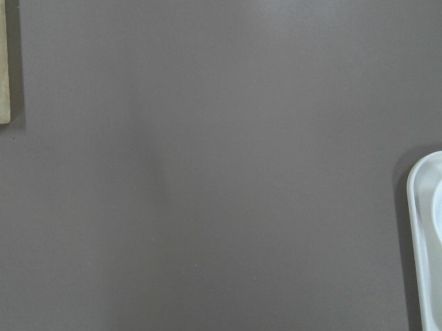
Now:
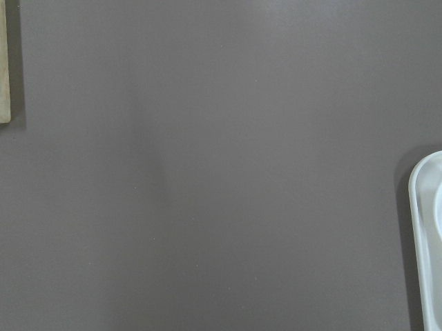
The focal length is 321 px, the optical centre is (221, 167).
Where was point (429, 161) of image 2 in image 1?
[428, 161]
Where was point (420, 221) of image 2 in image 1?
[419, 221]
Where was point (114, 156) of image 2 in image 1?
[113, 157]
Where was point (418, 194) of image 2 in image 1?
[416, 195]
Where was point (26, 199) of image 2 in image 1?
[26, 199]
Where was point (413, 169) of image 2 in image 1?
[411, 169]
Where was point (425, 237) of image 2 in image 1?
[423, 237]
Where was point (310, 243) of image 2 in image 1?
[309, 243]
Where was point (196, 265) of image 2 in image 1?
[195, 265]
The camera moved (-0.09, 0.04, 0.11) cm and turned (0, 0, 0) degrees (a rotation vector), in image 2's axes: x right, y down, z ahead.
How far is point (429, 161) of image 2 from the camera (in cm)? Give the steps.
Match in image 1: (428, 161)
Lens distortion: small
Without the rotation = (428, 161) rotated by (0, 0, 0) degrees = (428, 161)
Parallax in x = 428 - 429 = -1 px, too small to triangulate
Depth ≈ 29.3 cm
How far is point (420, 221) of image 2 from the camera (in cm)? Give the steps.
Match in image 1: (419, 221)
Lens distortion: small
Without the rotation = (419, 221) rotated by (0, 0, 0) degrees = (419, 221)
Parallax in x = 419 - 420 = -1 px, too small to triangulate
Depth ≈ 29.1 cm
